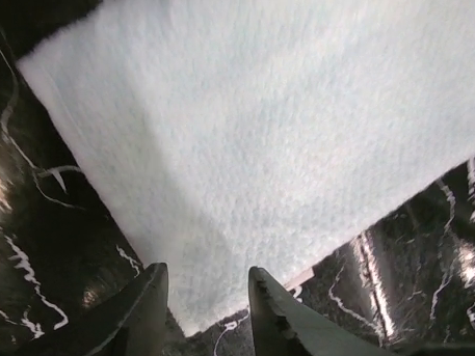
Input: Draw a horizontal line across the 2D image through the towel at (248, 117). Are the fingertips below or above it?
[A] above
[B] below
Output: [B] below
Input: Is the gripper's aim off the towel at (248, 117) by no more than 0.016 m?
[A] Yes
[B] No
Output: [B] No
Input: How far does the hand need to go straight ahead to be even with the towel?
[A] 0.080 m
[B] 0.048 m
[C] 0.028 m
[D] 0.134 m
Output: [B] 0.048 m
